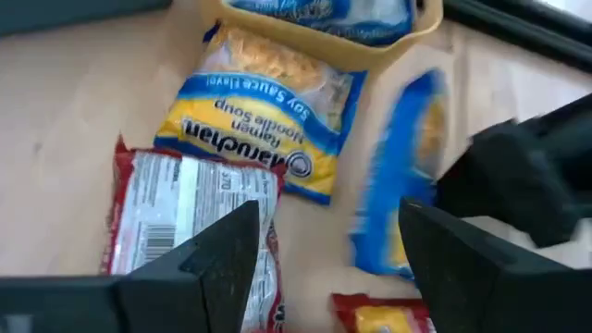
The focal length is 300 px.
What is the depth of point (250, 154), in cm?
21.7
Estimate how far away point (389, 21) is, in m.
0.24
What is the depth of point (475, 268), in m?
0.06
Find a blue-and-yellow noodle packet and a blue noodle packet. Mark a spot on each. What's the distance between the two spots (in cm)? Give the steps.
Blue-and-yellow noodle packet: pixel (264, 107), depth: about 21.8 cm
Blue noodle packet: pixel (371, 22), depth: about 24.3 cm
Offset across the image: about 11.3 cm
Depth offset = 24.3 - 21.8 = 2.5 cm
Distance = sqrt(offset across the image^2 + depth offset^2) = sqrt(11.3^2 + 2.5^2) = 11.6 cm
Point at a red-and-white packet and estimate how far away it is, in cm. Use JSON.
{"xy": [178, 191], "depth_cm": 17.5}
